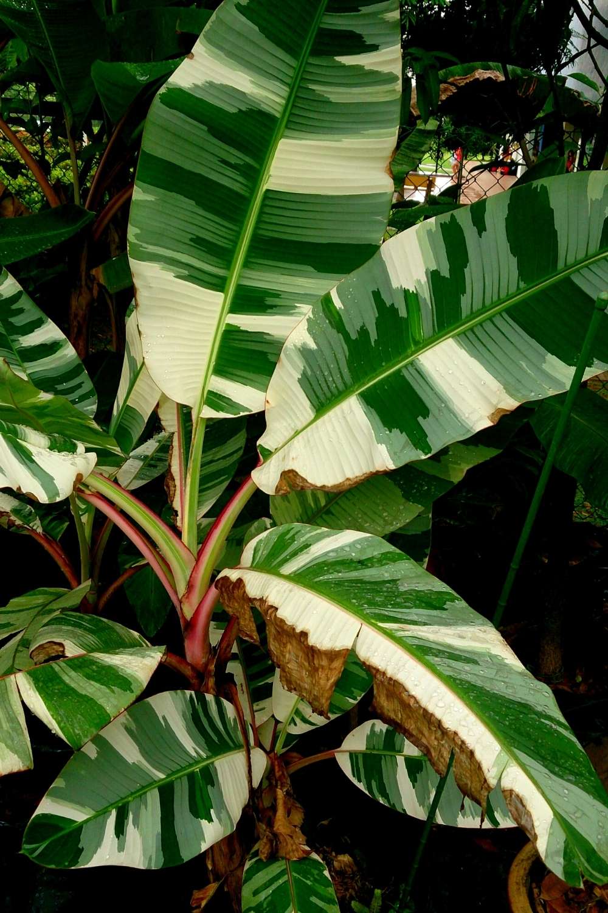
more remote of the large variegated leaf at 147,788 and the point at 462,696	The large variegated leaf at 147,788.
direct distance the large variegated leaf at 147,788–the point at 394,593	52.6 cm.
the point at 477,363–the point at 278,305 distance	35.2 cm.
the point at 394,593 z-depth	108.6 cm.
